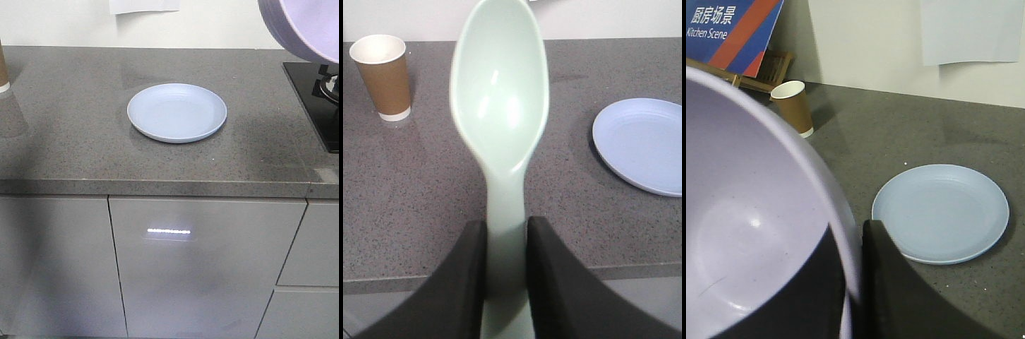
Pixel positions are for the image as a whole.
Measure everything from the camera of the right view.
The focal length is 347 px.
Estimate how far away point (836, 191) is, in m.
0.101
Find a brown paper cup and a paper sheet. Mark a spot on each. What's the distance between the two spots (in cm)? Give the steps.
Brown paper cup: pixel (793, 107), depth ≈ 85.6 cm
Paper sheet: pixel (971, 30), depth ≈ 76.4 cm
Offset across the image ≈ 43.4 cm
Depth offset = 85.6 − 76.4 = 9.2 cm
Straight-line distance = √(offset across the image² + depth offset²) = √(43.4² + 9.2²) = 44.4 cm
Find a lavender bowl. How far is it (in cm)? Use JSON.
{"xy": [716, 212], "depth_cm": 16.2}
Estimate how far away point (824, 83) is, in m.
1.186
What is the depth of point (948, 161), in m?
0.722
